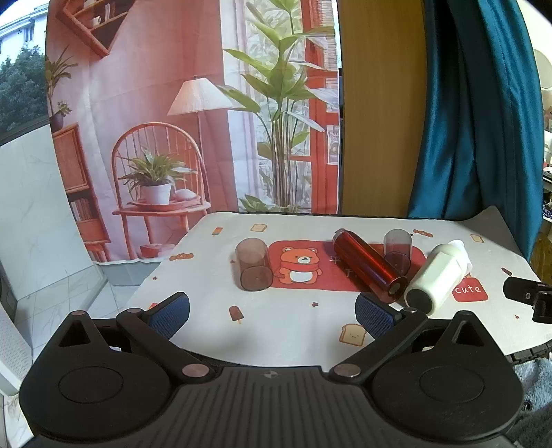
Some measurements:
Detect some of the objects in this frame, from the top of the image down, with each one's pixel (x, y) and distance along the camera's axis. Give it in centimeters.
- transparent plastic cup: [397, 242], 49.6 cm
- white bottle: [446, 266], 38.2 cm
- red metallic thermos: [369, 266], 45.5 cm
- transparent plastic cup: [256, 274], 46.7 cm

